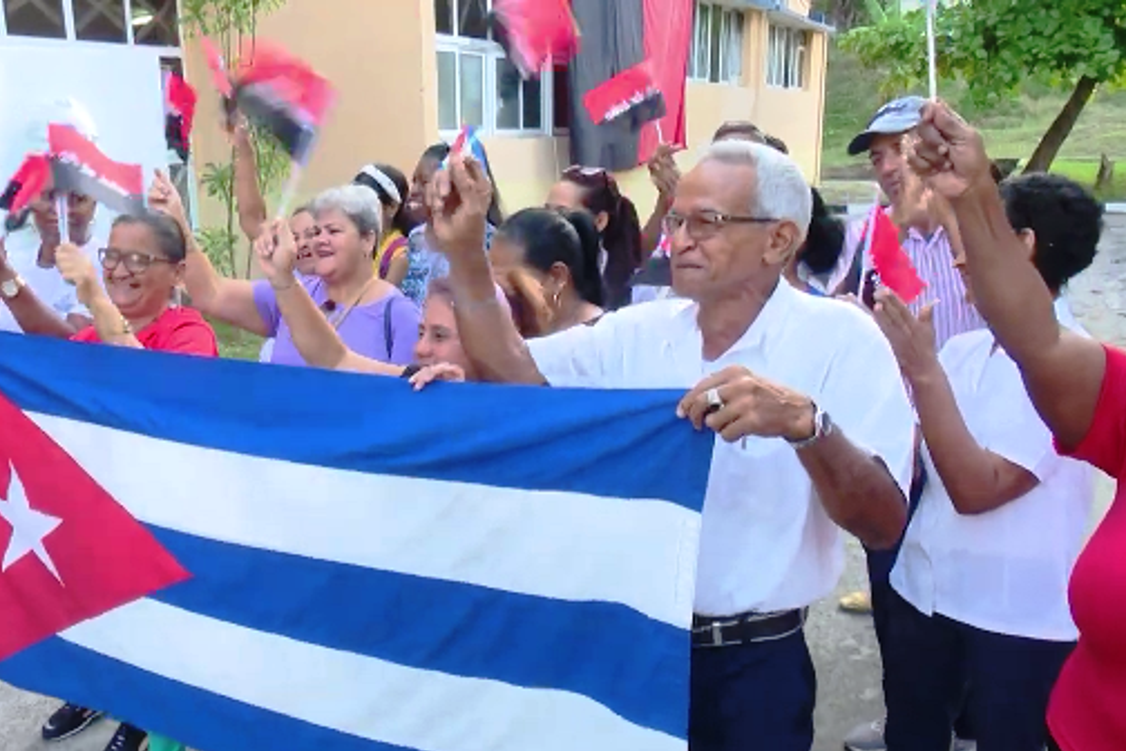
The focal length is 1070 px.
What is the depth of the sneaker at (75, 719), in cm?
357.6
